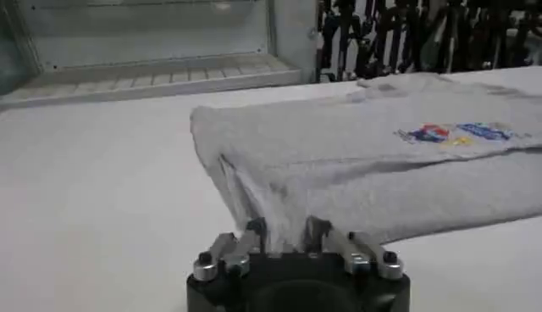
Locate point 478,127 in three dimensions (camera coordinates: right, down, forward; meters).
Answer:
(0.295, -0.046, 0.396)

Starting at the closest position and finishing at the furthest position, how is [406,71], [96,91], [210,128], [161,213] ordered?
[161,213]
[210,128]
[96,91]
[406,71]

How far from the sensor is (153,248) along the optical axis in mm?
224

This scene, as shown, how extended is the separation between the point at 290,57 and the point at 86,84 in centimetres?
69.2

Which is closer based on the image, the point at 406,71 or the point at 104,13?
the point at 104,13

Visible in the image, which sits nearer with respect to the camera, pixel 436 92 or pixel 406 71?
pixel 436 92

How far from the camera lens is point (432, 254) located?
21.0cm

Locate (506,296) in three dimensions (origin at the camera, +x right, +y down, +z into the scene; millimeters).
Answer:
(152, 89, 181)

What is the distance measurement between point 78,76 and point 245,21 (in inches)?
26.23

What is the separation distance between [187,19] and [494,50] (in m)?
1.372

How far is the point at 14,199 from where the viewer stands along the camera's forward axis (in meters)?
0.284

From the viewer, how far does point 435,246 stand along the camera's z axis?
0.217 metres

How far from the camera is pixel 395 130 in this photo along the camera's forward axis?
396 mm

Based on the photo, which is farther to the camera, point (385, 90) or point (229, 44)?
point (229, 44)

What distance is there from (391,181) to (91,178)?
1.083 ft

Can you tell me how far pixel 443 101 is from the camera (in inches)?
19.28

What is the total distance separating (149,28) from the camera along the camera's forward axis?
3.569ft

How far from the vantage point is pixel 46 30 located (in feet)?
3.285

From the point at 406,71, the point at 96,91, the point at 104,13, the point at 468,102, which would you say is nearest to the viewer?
the point at 468,102

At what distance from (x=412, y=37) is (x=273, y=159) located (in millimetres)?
1255

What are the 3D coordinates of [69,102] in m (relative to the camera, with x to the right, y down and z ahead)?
(-0.574, -0.163, 0.788)

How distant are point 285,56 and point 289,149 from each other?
0.814m

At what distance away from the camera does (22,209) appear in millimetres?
270
